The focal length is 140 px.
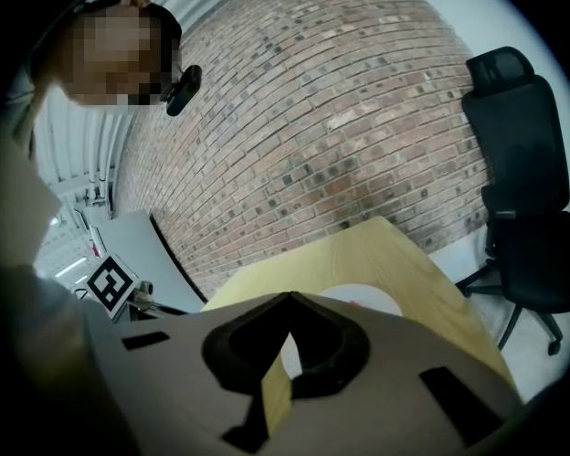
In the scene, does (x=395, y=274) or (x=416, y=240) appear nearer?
(x=395, y=274)

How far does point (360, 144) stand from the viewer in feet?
1.466

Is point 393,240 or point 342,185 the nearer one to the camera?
point 393,240

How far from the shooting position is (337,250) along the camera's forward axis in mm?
335

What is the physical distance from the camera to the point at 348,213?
0.567m

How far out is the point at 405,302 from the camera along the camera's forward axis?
12.6 centimetres

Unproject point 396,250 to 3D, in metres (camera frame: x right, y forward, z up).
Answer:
(0.207, 0.211, -0.044)

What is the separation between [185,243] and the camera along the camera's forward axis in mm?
1031

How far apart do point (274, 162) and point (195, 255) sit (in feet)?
3.246

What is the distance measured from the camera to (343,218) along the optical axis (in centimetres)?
58.1

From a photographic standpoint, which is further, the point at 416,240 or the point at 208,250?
the point at 208,250

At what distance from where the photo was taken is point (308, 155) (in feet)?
1.727

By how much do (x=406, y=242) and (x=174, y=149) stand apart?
125.2 centimetres

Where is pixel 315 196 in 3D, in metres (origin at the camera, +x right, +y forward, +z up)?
(0.134, 0.584, 0.140)

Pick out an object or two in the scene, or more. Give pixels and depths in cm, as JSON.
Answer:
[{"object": "plate", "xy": [370, 295], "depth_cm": 15.9}]

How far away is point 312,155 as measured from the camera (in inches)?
20.51

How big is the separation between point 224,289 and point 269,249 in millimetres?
345

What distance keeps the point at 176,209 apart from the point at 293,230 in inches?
36.55
